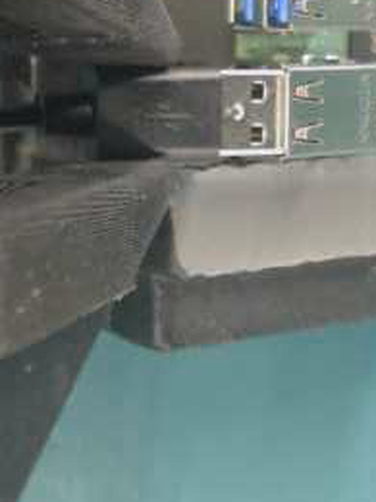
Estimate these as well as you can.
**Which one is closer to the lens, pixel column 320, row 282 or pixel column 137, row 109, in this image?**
Pixel column 137, row 109

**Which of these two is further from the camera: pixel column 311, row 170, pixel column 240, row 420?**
Pixel column 240, row 420

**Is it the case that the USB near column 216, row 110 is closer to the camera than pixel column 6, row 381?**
No

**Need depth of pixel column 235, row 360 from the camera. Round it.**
25 centimetres

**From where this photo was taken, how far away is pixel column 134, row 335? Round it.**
19 centimetres

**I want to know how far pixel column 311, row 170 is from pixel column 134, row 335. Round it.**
4 centimetres

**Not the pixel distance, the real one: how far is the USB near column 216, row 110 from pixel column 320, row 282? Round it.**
4 centimetres

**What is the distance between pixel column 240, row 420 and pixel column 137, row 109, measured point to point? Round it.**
10 centimetres

